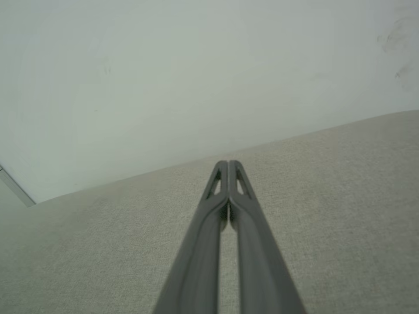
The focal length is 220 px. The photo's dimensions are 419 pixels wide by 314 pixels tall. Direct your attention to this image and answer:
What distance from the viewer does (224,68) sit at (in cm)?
55.6

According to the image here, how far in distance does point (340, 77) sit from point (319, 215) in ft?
1.467

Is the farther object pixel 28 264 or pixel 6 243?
pixel 6 243

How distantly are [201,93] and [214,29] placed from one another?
160 millimetres

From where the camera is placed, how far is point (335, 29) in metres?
0.471

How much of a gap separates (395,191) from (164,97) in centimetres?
56.7

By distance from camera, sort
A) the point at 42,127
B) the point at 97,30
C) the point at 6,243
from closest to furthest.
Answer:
the point at 6,243
the point at 97,30
the point at 42,127

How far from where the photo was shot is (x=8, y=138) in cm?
80.0

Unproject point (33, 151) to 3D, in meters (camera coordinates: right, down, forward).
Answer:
(-0.644, -0.019, 0.810)

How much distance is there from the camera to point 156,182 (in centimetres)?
45.1

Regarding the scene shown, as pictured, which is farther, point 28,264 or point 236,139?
point 236,139

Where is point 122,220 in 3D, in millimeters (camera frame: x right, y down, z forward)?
(-142, 105, 361)

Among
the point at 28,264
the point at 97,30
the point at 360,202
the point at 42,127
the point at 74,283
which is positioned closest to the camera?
the point at 360,202

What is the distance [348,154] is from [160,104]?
19.93 inches

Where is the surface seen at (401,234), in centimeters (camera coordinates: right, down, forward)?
(18.0, 7.3, 18.1)

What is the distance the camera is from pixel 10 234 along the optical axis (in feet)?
1.615

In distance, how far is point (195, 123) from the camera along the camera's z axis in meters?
0.644

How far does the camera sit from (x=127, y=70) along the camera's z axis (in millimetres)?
605

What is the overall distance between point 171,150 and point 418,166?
23.69 inches

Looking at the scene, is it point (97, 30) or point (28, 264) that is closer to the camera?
point (28, 264)

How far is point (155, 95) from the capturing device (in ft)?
2.051

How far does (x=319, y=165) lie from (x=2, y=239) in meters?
0.671

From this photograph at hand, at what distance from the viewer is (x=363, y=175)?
0.258m
